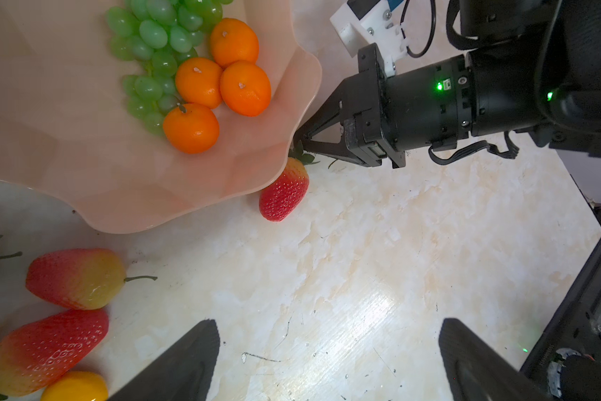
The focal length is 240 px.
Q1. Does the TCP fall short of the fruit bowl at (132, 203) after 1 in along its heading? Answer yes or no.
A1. yes

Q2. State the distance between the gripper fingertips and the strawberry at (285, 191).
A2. 5.4 in

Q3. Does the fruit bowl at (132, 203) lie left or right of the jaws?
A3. left

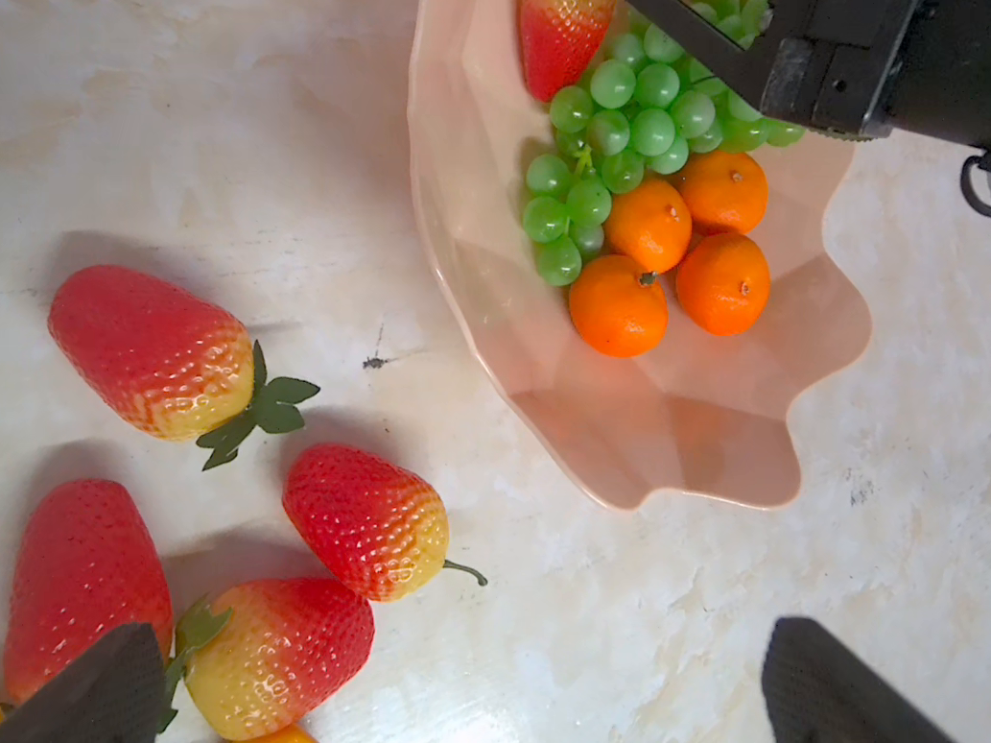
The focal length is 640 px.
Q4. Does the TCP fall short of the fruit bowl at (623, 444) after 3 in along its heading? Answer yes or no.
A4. yes

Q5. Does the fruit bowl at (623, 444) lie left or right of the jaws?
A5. right

